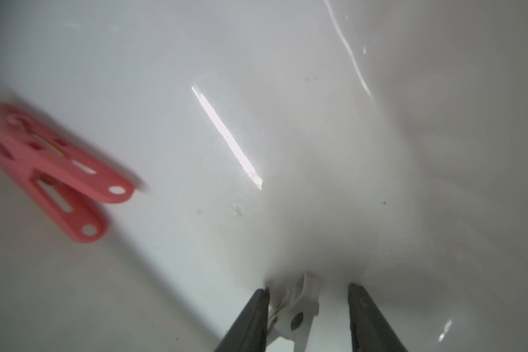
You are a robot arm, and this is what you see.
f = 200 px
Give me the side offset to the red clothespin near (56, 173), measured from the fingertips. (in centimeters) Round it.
Left by 9 centimeters

